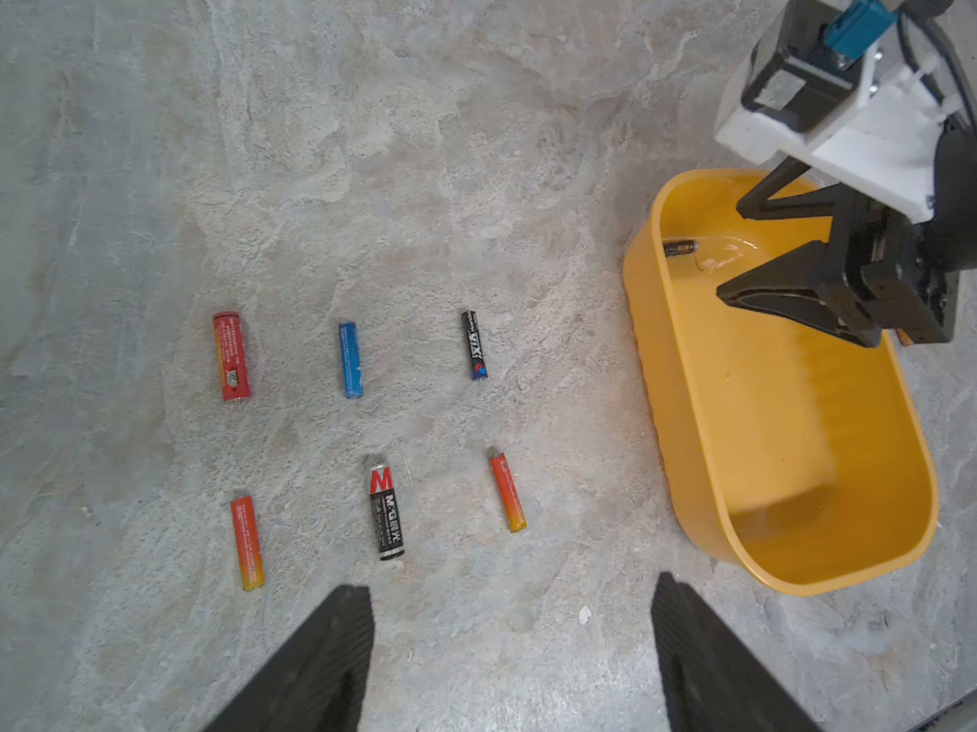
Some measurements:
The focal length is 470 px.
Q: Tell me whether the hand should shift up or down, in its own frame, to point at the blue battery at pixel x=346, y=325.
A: Down.
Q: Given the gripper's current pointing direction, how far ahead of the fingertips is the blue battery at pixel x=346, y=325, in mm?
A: Approximately 185 millimeters.
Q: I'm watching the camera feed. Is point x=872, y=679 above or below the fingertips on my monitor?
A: Below.
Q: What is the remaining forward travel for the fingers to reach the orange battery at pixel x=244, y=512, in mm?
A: Approximately 112 millimeters.
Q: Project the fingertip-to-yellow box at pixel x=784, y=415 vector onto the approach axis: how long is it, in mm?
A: Approximately 221 millimeters.
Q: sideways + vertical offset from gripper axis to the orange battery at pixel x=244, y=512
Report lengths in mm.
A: Left 140 millimeters, then down 98 millimeters.
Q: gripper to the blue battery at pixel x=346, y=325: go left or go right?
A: Left.
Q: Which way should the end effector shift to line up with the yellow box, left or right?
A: Right.
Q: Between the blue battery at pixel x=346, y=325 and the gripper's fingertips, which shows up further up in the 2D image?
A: The blue battery at pixel x=346, y=325.
